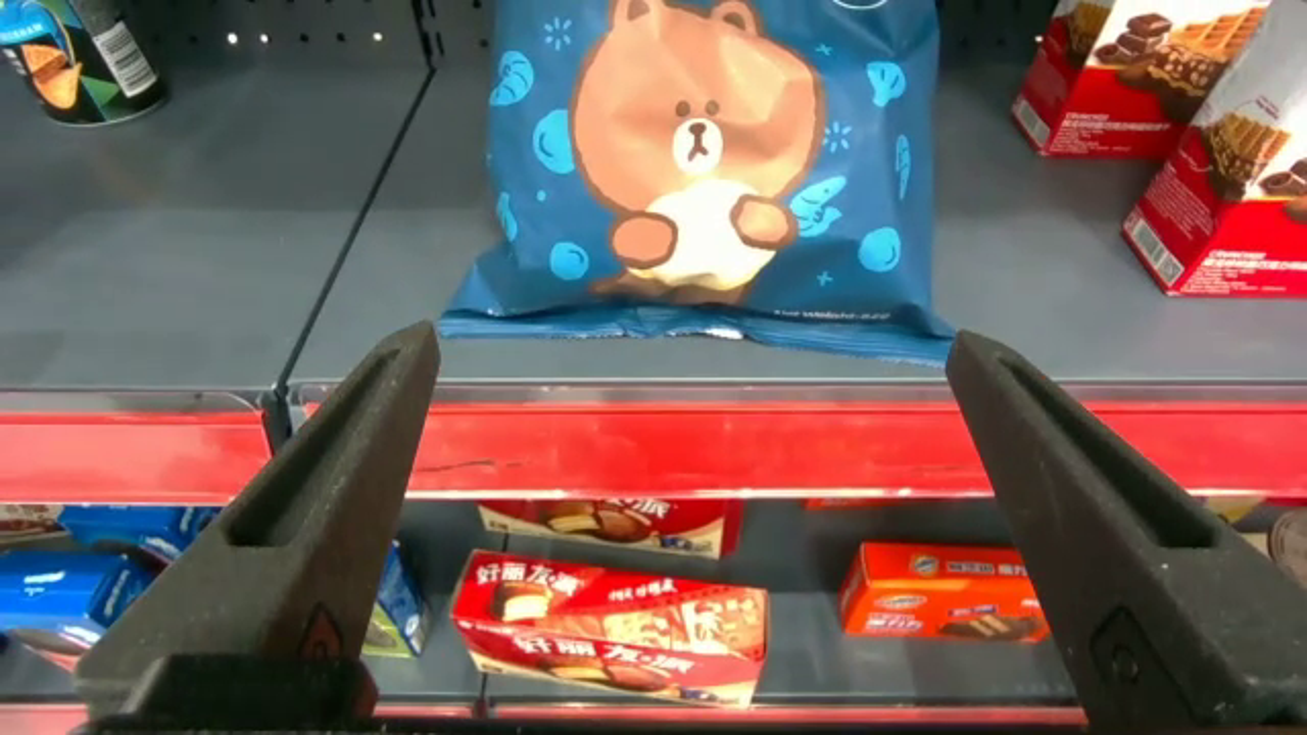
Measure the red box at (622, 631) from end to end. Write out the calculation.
Real size ≈ 21.7 cm
Edges: (454, 608), (764, 651)
Size in the image = √((764 − 454)² + (651 − 608)²) = 313 px
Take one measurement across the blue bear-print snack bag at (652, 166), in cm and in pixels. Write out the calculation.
Real size ≈ 14.6 cm
Edges: (490, 157), (932, 182)
Size in the image = √((932 − 490)² + (182 − 157)²) = 443 px
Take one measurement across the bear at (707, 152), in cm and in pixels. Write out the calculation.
Real size ≈ 7.2 cm
Edges: (576, 152), (817, 152)
Size in the image = 817 − 576 = 241 px
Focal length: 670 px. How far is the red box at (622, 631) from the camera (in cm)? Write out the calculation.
Depth = focal length × real size / size in the image = 670 × 21.7 / 313 = 46.5 cm
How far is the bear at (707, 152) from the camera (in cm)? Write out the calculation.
Depth = focal length × real size / size in the image = 670 × 7.2 / 241 = 20.0 cm
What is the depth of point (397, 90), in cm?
37.9
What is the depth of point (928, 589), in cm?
48.5
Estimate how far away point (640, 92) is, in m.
0.191
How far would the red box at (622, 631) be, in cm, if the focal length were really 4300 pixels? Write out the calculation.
Depth = focal length × real size / size in the image = 4300 × 21.7 / 313 = 298.1 cm
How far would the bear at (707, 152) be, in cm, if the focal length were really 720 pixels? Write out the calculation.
Depth = focal length × real size / size in the image = 720 × 7.2 / 241 = 21.5 cm
